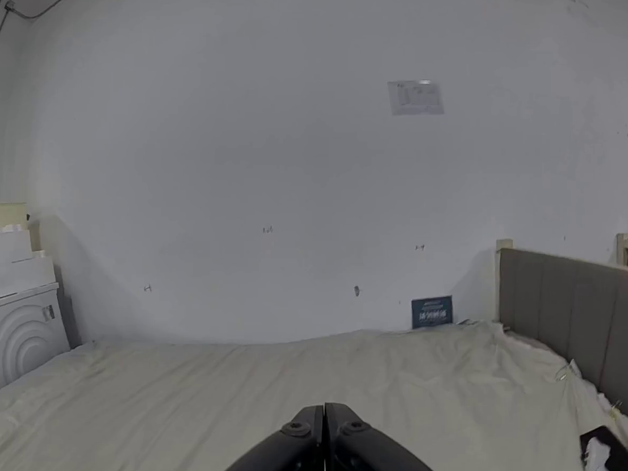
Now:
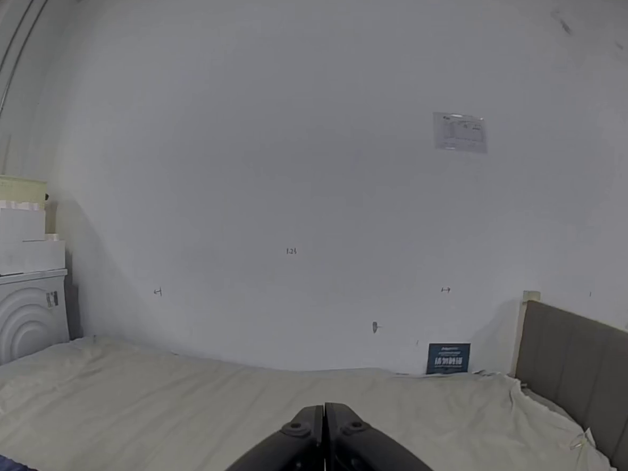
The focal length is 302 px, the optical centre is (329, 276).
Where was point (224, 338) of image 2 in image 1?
[216, 322]
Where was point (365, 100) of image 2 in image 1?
[318, 76]
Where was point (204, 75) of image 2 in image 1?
[162, 76]
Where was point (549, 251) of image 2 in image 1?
[517, 198]
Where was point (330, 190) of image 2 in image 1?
[295, 166]
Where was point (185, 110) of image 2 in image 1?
[148, 112]
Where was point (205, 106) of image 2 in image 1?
[167, 105]
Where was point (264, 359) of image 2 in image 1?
[256, 335]
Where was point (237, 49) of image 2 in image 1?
[190, 45]
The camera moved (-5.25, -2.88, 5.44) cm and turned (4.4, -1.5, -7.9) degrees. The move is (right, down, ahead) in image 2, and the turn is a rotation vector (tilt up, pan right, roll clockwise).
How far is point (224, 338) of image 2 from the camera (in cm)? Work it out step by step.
In image 1: (216, 322)
Lens distortion: small
Corrected for the turn = (216, 322) rotated by (-4.4, 1.5, 7.9) degrees = (217, 330)
Shift in y = 330 − 338 = -8 px, too small to triangulate
Depth by eye ≈ 120.1 cm
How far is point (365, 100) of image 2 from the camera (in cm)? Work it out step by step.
In image 1: (318, 76)
Lens distortion: too large to triangulate
Depth by eye ≈ 107.5 cm
